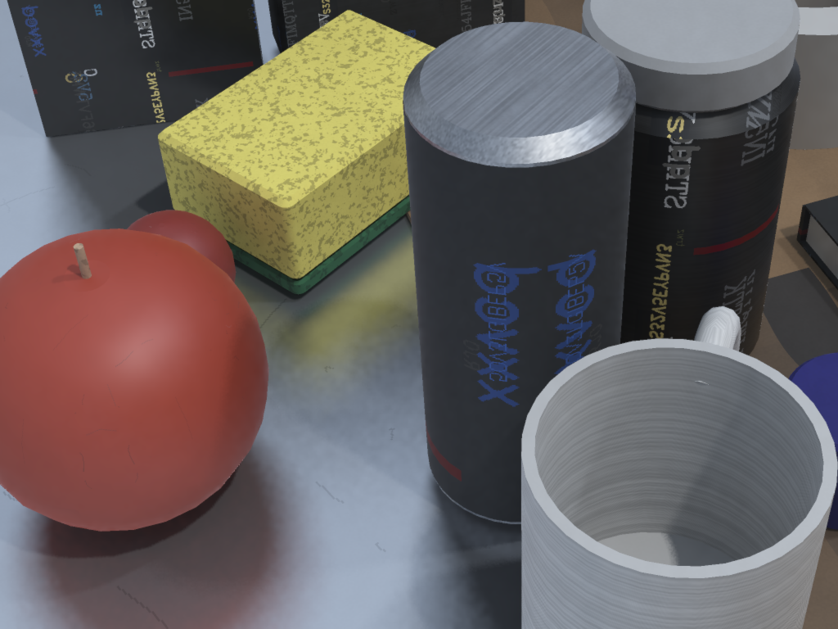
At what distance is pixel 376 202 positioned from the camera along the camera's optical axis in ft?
1.588

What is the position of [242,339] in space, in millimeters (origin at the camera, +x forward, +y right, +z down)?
(386, -47, 7)

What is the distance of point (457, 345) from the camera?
0.357 meters

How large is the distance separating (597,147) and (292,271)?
174 millimetres

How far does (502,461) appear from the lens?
1.249ft

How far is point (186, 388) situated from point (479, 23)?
248 millimetres

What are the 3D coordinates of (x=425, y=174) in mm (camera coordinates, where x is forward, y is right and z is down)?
(328, 1, -32)

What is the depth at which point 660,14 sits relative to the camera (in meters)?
0.371

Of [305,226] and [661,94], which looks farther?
[305,226]

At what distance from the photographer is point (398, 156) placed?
482mm

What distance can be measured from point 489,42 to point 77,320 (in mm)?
125

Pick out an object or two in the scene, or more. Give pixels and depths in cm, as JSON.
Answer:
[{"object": "mug", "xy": [673, 490], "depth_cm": 38.1}, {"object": "jar", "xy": [702, 155], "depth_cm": 36.9}]

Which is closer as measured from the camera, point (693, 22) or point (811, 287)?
point (693, 22)

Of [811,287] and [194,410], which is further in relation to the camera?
[811,287]

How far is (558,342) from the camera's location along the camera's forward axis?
35.1cm

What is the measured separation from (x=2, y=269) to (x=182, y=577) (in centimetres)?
15.1

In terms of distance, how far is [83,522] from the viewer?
0.383m

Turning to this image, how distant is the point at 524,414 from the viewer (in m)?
0.367
